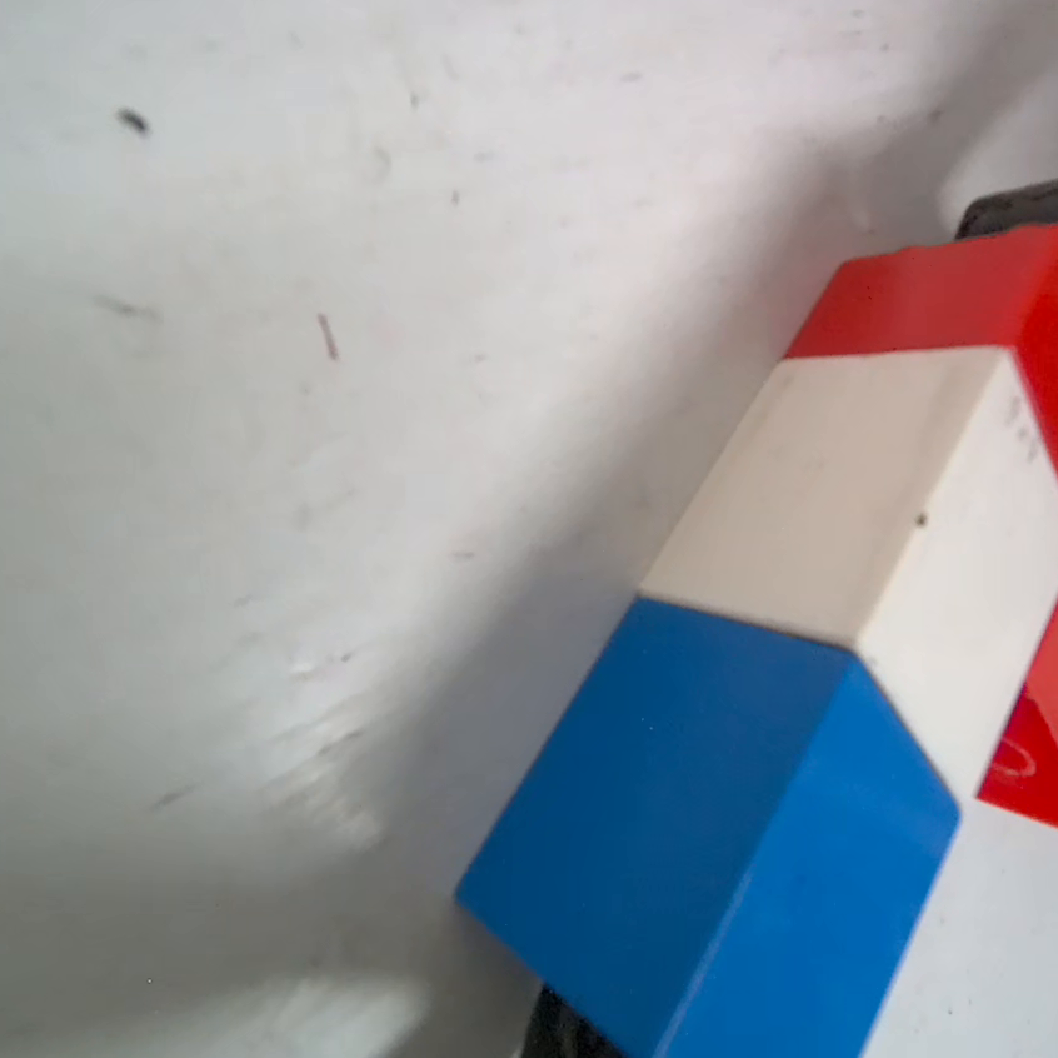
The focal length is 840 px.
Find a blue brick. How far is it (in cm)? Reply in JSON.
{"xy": [702, 874], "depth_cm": 7.8}
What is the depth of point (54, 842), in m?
0.07
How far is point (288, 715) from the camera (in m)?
0.08
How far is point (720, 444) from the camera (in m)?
0.11
